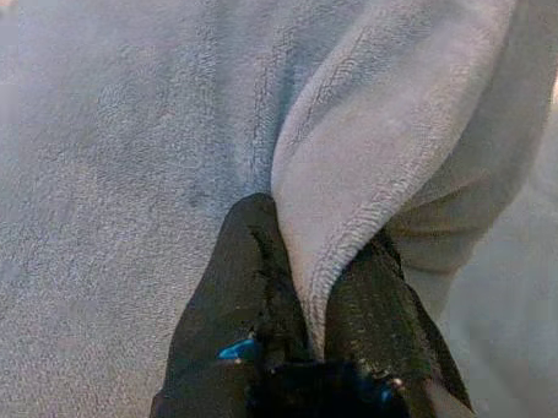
### If I'm looking through this camera, how far away is the spot at pixel (164, 228)? Answer in millimeters. Tell me briefly.
About 101 mm.

### Depth to the spot at pixel (460, 32), please. Answer in millimeters. Tell me briefly.
Roughly 90 mm.

### Guess how far the spot at pixel (329, 151) is from the lens. Answer in millimeters. Tell me briefly.
About 85 mm from the camera.

### How much farther off is the spot at pixel (476, 70) than the spot at pixel (340, 347)? Answer in millimeters. Tell me briefly.
The spot at pixel (476, 70) is farther by 25 mm.

### What's the depth to the spot at pixel (323, 92)? Answer in millimeters. Tell me briefly.
90 mm.

### Work out how far the spot at pixel (200, 175) is from the camera's viewpoint. Answer in millimeters. Tell me briefly.
I'd say 103 mm.

